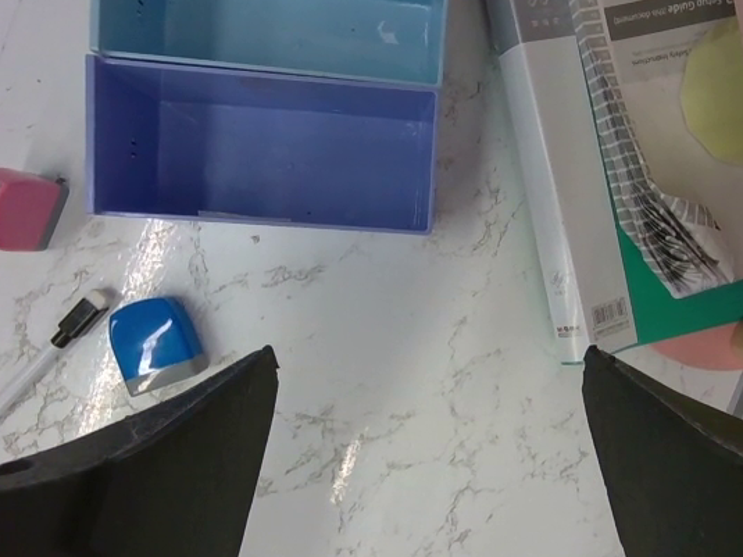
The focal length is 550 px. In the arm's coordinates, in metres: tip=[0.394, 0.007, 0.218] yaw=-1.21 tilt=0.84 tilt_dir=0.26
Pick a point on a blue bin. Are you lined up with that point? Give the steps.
Blue bin: at (189, 140)
Where the gripper would land if lowered straight down: (394, 313)
Gap right in the image ≈ -0.125 m
Gap up in the image ≈ 0.106 m
Image right, in the arm's axes = (cos(yaw), sin(yaw)) = (cos(-1.21), sin(-1.21)) = (0.353, -0.936)
Image up, in the arm's axes = (-sin(yaw), cos(yaw)) = (0.936, 0.353)
Move = gap right × image right + gap up × image up = -0.125 × (0.353, -0.936) + 0.106 × (0.936, 0.353) = (0.055, 0.154) m
New position = tip + move = (0.394, 0.007) + (0.055, 0.154) = (0.449, 0.161) m
Length of the move = √(0.055² + 0.154²) = 0.164 m
Lined up (within 0.02 m)? 0.164 ≥ 0.02, so no
